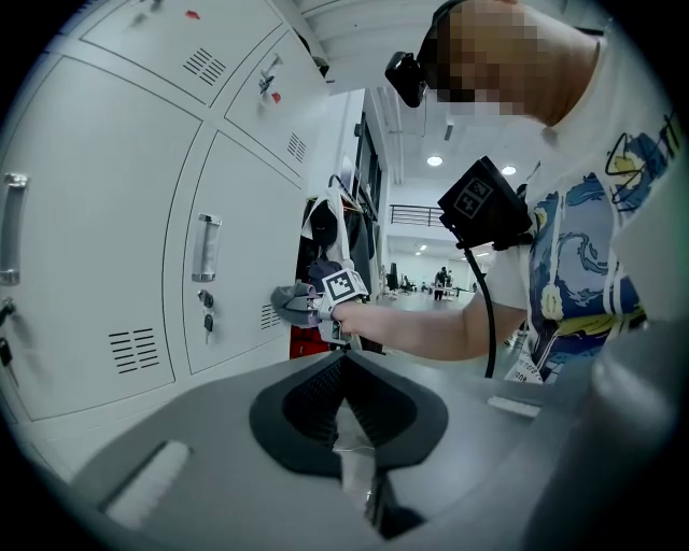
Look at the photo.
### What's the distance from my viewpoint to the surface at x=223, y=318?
260 mm

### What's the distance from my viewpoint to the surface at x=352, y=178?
1964 mm

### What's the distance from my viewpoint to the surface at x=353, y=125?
1722 mm

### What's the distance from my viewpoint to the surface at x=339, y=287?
349 mm

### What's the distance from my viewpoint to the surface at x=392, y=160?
4692 mm

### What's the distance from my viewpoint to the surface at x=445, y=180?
4959 mm

